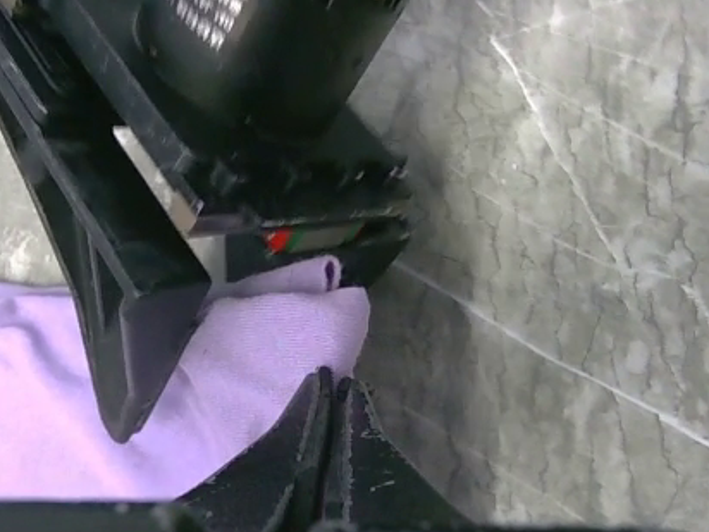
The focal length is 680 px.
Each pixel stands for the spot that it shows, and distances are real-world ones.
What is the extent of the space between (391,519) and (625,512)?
15.6cm

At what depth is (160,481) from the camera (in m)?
0.228

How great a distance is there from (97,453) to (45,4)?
149 millimetres

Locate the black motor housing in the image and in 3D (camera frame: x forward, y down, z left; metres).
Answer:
[283, 0], at (0.143, -0.055, 0.015)

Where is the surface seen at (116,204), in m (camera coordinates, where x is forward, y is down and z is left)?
(0.157, -0.014, 0.055)

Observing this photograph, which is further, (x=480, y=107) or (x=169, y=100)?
(x=480, y=107)

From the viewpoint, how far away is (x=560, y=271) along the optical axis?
0.218 metres

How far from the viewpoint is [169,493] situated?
227 mm

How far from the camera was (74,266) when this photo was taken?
18.8 centimetres

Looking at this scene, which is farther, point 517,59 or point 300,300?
point 517,59

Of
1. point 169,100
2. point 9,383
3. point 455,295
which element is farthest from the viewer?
point 9,383

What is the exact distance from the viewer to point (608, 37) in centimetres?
22.6

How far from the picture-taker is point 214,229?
152 mm

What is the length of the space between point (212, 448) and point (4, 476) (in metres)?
0.098

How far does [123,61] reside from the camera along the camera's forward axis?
0.156 m

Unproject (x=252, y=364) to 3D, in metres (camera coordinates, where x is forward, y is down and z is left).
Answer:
(0.182, 0.027, 0.028)

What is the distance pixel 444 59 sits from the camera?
0.795 ft

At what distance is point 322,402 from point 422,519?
5.3 cm
